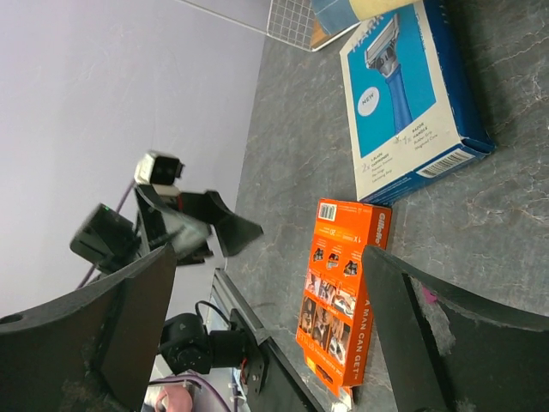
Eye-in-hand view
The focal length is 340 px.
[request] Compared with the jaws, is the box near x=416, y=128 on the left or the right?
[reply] Right.
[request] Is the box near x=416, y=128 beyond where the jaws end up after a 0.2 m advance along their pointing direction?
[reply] No.
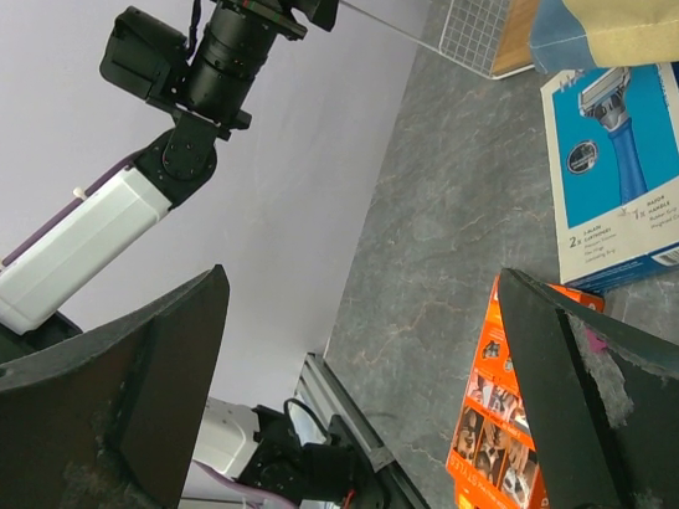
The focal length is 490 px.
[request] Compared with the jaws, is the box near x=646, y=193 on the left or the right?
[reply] Right.
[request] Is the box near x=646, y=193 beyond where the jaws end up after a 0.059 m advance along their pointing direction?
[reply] Yes.
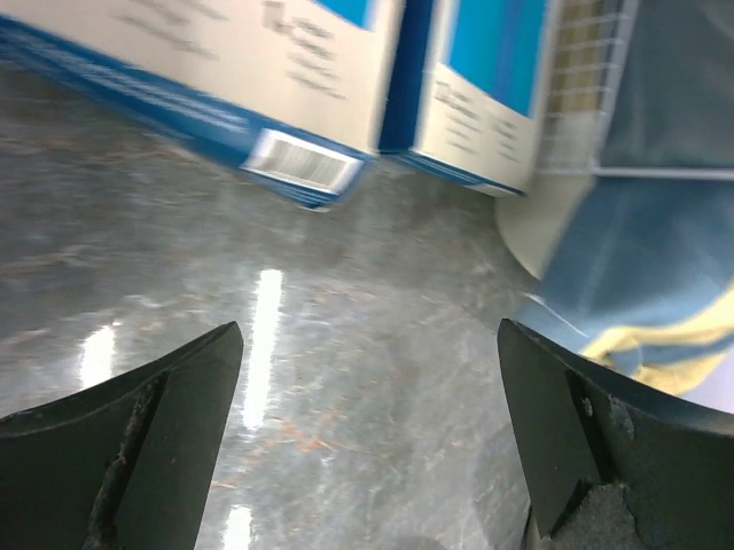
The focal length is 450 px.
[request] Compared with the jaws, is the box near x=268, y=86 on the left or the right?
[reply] Left.
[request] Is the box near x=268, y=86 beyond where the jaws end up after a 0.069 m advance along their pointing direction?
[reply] No.
